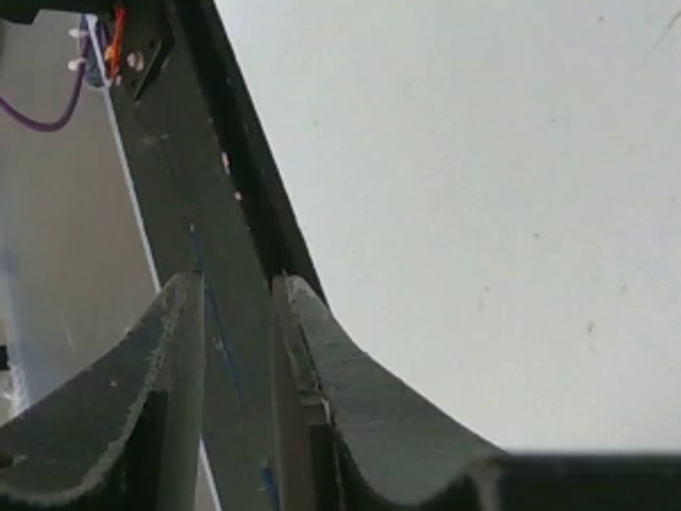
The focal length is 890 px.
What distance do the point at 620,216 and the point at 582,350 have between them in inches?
1.99

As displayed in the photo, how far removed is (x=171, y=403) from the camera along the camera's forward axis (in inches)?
3.79

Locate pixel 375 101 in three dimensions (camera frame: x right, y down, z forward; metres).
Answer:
(0.016, -0.073, 0.417)

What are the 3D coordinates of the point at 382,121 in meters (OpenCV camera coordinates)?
(0.019, -0.063, 0.415)

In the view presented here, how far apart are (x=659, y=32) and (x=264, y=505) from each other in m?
0.33

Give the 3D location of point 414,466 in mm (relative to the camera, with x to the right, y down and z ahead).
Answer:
(6, 17, 74)

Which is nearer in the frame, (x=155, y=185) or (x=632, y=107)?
(x=632, y=107)

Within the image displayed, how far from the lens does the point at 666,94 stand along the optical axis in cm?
29.7

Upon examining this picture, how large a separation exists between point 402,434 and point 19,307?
0.87 metres

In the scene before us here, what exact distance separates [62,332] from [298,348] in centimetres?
71.4

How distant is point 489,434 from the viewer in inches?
14.50

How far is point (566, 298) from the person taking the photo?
33.4 centimetres

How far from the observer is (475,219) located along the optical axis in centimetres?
36.9

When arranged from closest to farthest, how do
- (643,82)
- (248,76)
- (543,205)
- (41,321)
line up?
(643,82)
(543,205)
(248,76)
(41,321)

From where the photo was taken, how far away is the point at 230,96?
0.55 meters

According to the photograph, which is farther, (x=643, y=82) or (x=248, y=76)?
(x=248, y=76)

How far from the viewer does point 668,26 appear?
29.4cm

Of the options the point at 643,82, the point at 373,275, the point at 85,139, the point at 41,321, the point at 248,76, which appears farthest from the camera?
the point at 41,321

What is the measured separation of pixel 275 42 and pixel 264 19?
0.061 feet

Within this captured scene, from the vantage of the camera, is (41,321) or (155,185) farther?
(41,321)

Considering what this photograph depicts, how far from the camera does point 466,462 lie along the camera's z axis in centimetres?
7.3

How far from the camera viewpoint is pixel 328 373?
0.10 meters
